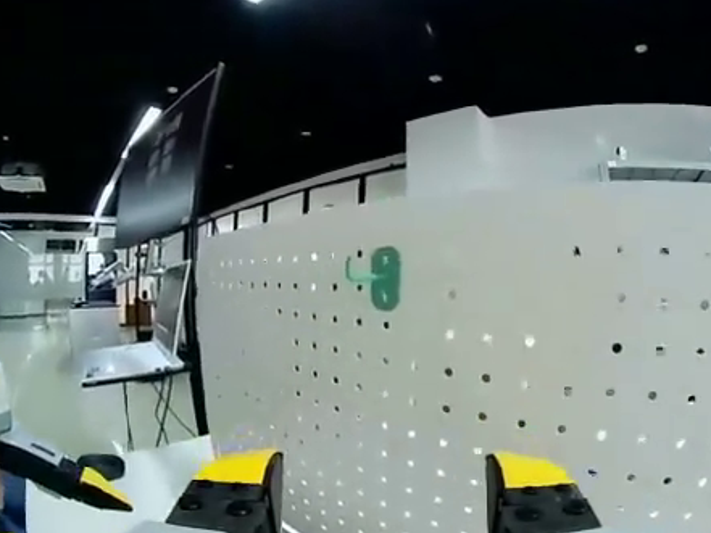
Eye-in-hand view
Question: i need the depth for pixel <507, 271>
In metres, please.
Answer: 0.18 m.

Question: Find how much deeper pixel <92, 194> is than pixel <121, 416> in this image. In metres, please.
Answer: 1.90 m.

Question: If I drew a straight line from pixel <92, 194> to pixel <507, 271>, how long would it be? In metres, please.
Answer: 5.67 m.

Question: Can you tell if pixel <145, 108> is closer to the camera than pixel <574, 119>?
Answer: No.

Question: Find the distance between pixel <247, 503> and the camera. In metres, please.
Answer: 0.06 m.

Question: If you stretched a string from pixel <210, 213> straight to pixel <247, 503>, how long would it be? In metres, please.
Answer: 5.99 m.

Question: What's the distance to pixel <210, 213> from the camera position? In metres, please.
Answer: 5.44 m.

